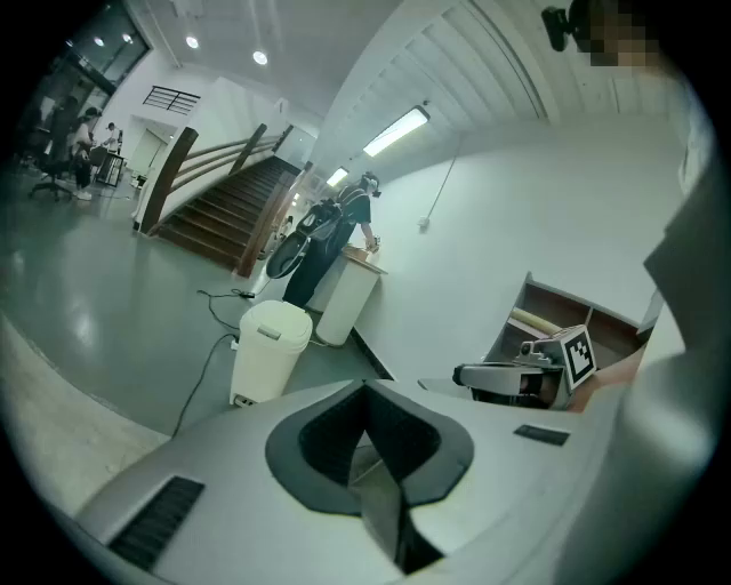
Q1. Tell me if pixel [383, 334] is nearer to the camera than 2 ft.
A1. no

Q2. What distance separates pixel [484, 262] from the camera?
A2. 3.2 ft

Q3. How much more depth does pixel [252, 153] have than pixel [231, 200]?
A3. 2.5 ft

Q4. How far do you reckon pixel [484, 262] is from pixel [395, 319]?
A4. 2.7 ft

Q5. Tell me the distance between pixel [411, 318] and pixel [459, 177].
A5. 4.6 ft

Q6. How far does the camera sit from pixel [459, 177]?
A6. 4.4 ft

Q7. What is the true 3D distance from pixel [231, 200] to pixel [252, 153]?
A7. 6.7 ft

